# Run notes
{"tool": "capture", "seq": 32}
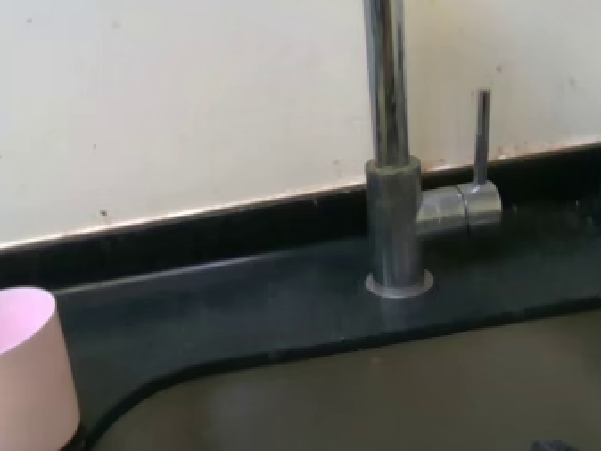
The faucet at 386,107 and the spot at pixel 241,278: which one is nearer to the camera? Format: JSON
{"answer": "faucet at 386,107"}
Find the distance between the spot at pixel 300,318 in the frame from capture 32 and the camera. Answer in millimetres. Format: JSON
{"answer_mm": 400}
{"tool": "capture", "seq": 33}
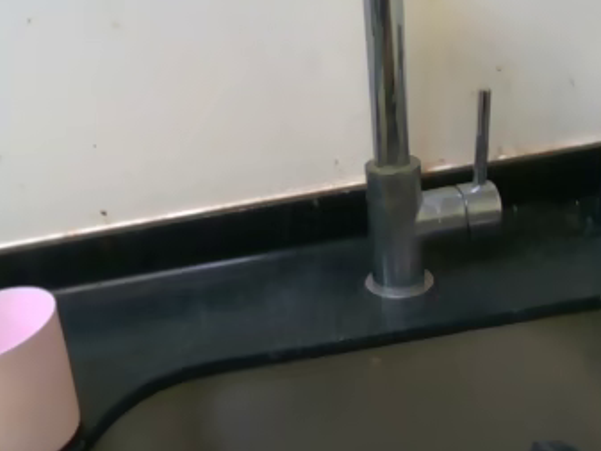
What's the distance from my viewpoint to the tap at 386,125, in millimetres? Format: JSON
{"answer_mm": 395}
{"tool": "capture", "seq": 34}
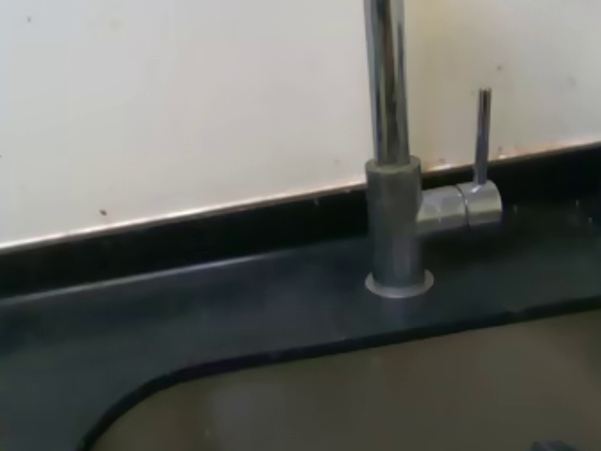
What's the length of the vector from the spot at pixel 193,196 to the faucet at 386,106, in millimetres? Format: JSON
{"answer_mm": 181}
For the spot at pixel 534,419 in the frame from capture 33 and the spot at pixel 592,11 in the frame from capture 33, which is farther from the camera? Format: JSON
{"answer": "spot at pixel 592,11 in the frame from capture 33"}
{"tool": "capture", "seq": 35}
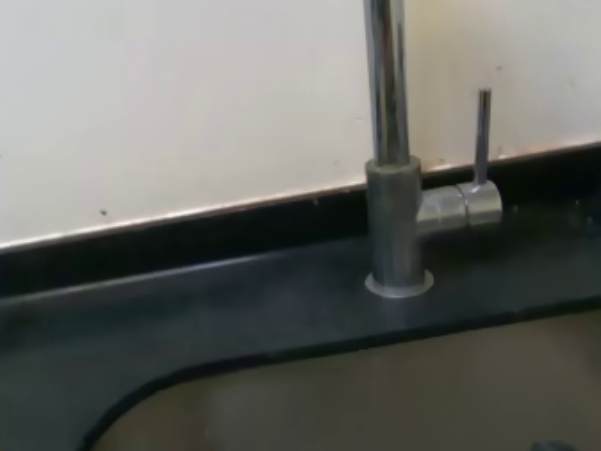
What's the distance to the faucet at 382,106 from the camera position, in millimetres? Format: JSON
{"answer_mm": 391}
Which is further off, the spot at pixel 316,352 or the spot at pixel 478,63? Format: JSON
{"answer": "spot at pixel 478,63"}
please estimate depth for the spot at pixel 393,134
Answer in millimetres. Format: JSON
{"answer_mm": 396}
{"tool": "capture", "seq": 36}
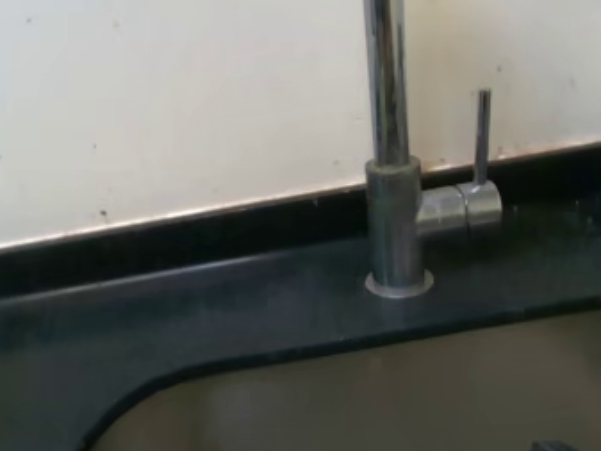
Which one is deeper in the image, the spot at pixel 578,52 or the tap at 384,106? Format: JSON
{"answer": "spot at pixel 578,52"}
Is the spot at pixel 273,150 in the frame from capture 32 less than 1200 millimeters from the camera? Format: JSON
{"answer": true}
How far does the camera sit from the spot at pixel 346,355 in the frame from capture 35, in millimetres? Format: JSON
{"answer_mm": 370}
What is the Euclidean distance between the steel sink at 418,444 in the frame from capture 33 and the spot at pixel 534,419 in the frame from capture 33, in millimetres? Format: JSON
{"answer_mm": 77}
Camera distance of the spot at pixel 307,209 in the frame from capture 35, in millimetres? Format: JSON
{"answer_mm": 484}
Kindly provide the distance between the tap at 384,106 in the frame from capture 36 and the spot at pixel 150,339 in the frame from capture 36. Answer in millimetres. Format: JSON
{"answer_mm": 225}
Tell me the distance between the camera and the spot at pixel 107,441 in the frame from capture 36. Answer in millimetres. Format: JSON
{"answer_mm": 329}
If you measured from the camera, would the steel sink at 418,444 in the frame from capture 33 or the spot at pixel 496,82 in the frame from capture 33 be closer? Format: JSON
{"answer": "steel sink at 418,444 in the frame from capture 33"}
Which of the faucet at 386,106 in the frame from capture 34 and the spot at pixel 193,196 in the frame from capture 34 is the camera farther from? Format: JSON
{"answer": "spot at pixel 193,196 in the frame from capture 34"}
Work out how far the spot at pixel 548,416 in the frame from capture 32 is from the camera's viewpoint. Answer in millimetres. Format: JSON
{"answer_mm": 398}
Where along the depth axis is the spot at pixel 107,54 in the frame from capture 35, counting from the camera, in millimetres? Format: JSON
{"answer_mm": 435}
